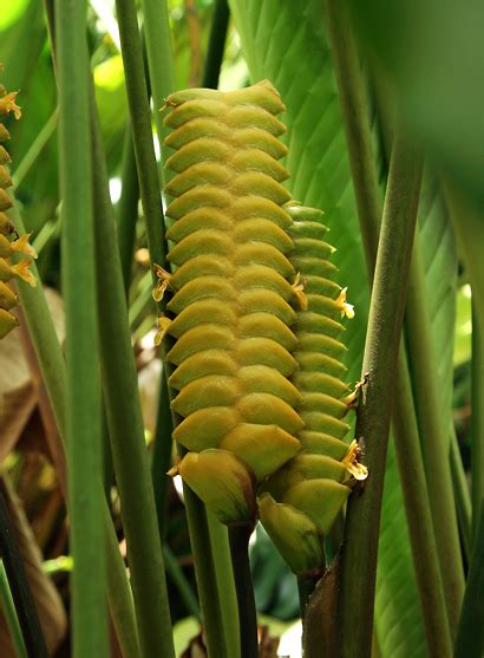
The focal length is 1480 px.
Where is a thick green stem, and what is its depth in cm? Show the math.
Position in the image: (419, 516)
Endpoints: (400, 351), (440, 656)
Apparent span = √((440 − 400)² + (656 − 351)²) = 308 px
True span ≈ 16.0 cm
Depth = focal length × true span / apparent span = 1480 × 16.0 / 308 = 76.9 cm
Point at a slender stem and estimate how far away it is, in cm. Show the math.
Position in the image: (378, 399)
Endpoints: (350, 655), (403, 137)
Apparent span = √((403 − 350)² + (655 − 137)²) = 521 px
True span ≈ 21.7 cm
Depth = focal length × true span / apparent span = 1480 × 21.7 / 521 = 61.6 cm
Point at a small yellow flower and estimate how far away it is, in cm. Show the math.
Position in the image: (354, 463)
Endpoints: (351, 442), (359, 479)
Apparent span = √((359 − 351)² + (479 − 442)²) = 38 px
True span ≈ 1.5 cm
Depth = focal length × true span / apparent span = 1480 × 1.5 / 38 = 58.4 cm
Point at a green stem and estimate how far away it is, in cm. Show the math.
Position in the image: (433, 436)
Endpoints: (416, 238), (455, 631)
Apparent span = √((455 − 416)² + (631 − 238)²) = 395 px
True span ≈ 22.0 cm
Depth = focal length × true span / apparent span = 1480 × 22.0 / 395 = 82.4 cm
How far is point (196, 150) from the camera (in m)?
0.622
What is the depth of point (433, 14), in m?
0.293
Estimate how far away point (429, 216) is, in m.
1.051
